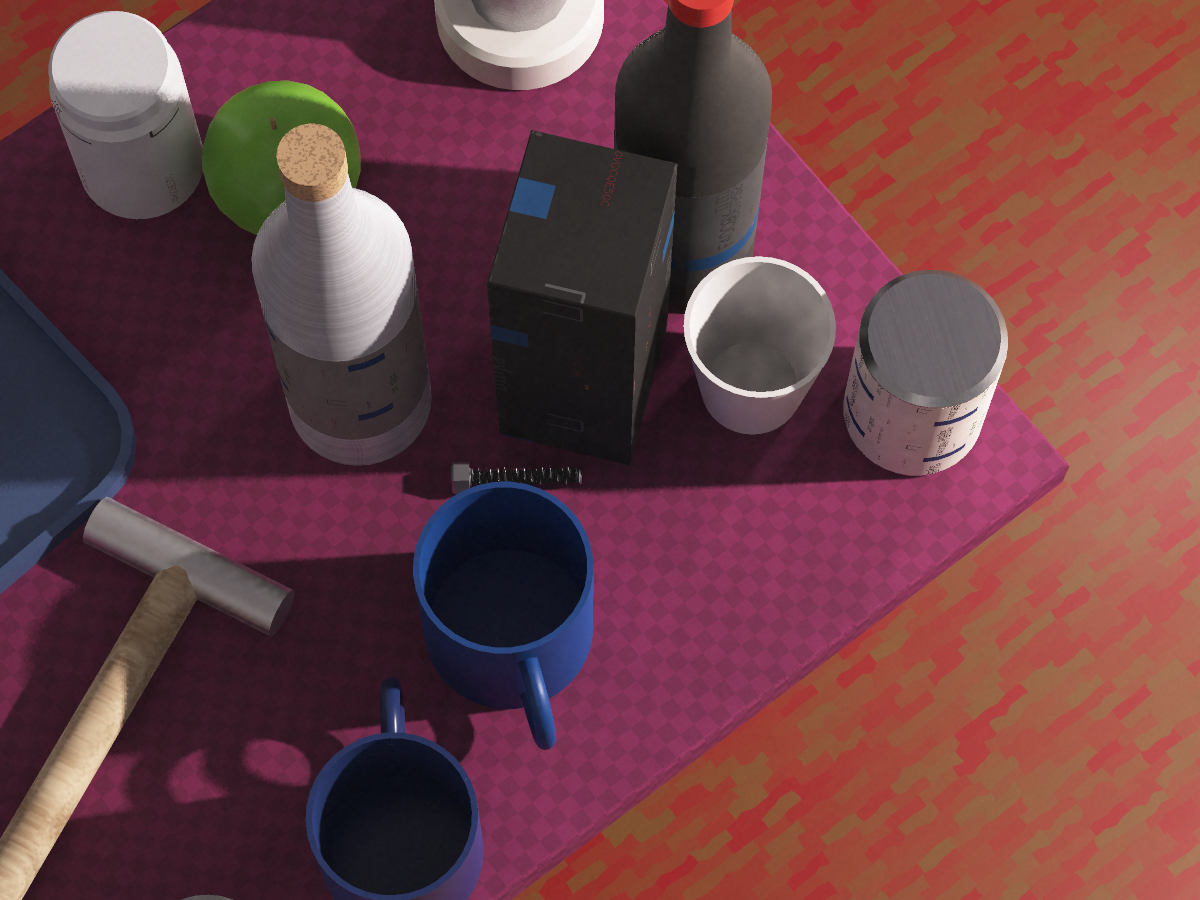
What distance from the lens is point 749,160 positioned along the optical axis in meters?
1.479

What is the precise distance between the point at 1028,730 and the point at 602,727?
0.982 metres

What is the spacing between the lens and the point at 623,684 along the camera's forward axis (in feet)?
5.128

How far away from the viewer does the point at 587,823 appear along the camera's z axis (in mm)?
1538

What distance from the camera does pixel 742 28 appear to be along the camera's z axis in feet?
8.807

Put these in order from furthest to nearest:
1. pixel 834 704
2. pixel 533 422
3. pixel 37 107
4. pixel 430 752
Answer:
pixel 37 107 → pixel 834 704 → pixel 533 422 → pixel 430 752

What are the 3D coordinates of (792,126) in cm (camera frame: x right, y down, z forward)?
(16.8, -28.2, 265.2)

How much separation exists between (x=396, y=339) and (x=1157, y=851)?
3.843ft

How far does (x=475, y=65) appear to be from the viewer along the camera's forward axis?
1.659m

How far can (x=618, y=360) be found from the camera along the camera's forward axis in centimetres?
146.5

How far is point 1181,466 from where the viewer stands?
254.7 cm

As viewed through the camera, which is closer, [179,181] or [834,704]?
[179,181]

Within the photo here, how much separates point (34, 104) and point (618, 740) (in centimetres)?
129.4

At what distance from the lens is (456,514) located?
1505mm

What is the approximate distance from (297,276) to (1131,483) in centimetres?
128.2

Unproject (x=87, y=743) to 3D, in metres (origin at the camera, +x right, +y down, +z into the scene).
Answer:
(-0.257, 0.147, 1.526)

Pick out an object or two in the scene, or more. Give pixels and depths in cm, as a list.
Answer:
- jar (126,114): 153.7 cm
- cup (757,341): 162.1 cm

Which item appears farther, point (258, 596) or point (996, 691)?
point (996, 691)
